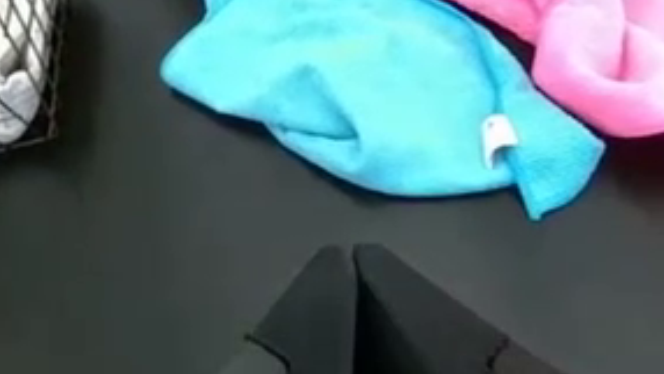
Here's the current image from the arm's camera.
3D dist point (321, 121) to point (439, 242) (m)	0.09
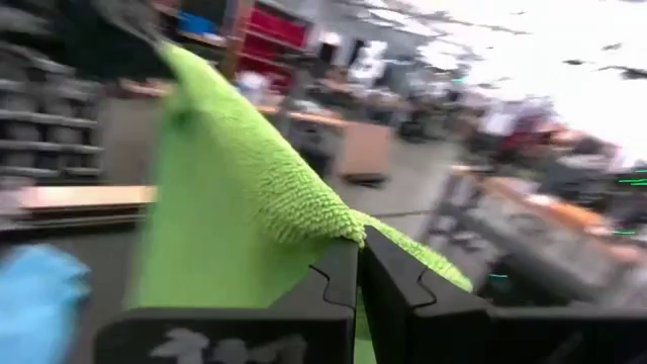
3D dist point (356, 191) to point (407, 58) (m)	1.94
